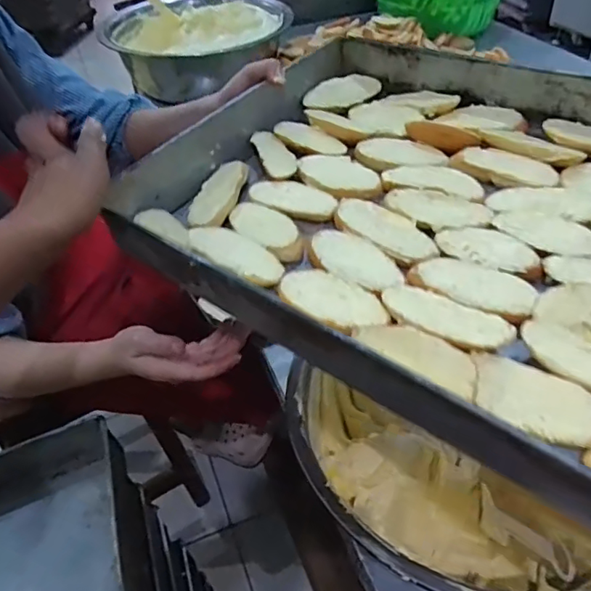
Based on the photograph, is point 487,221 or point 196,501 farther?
point 196,501

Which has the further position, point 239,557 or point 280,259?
point 239,557

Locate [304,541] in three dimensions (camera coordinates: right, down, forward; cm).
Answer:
(1.9, 52.5, 118.5)

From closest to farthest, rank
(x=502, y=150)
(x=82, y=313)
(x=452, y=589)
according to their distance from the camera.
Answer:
(x=452, y=589), (x=502, y=150), (x=82, y=313)

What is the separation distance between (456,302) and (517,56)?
156.9 cm

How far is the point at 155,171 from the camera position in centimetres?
51.1

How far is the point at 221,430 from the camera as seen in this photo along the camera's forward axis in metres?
1.25

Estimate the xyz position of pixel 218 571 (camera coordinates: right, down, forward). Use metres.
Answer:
(-0.160, 0.577, 1.164)

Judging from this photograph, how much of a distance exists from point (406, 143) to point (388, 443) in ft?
0.96

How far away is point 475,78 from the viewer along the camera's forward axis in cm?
56.2

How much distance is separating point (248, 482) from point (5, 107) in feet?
3.15

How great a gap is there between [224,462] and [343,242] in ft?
3.29

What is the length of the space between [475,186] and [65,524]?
51.0 cm

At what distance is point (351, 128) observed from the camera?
1.923 feet

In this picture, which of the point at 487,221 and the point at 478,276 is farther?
the point at 487,221

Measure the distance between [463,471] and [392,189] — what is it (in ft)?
0.89

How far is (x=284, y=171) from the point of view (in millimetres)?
536

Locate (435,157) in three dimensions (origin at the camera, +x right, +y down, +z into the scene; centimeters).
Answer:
(13.5, -13.4, 53.4)

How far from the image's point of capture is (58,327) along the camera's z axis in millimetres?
806

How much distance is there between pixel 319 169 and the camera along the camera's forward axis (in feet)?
1.75

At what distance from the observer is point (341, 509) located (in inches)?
18.09

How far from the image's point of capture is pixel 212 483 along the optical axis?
1316 mm

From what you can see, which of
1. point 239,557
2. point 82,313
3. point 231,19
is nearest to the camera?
point 82,313
